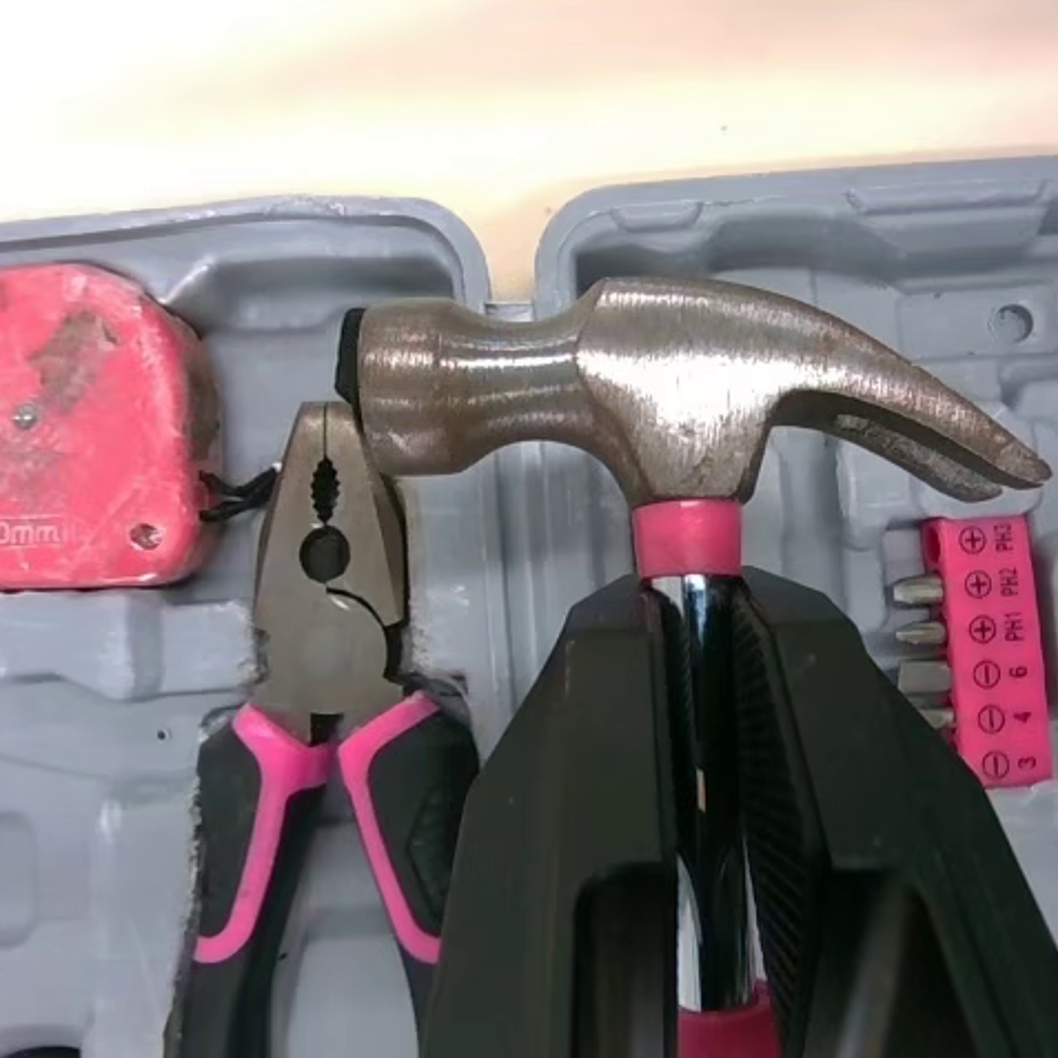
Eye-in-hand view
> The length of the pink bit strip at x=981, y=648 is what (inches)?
1.8 in.
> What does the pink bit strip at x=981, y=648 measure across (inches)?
0.6 in.
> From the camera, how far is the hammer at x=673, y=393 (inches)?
3.6 in.
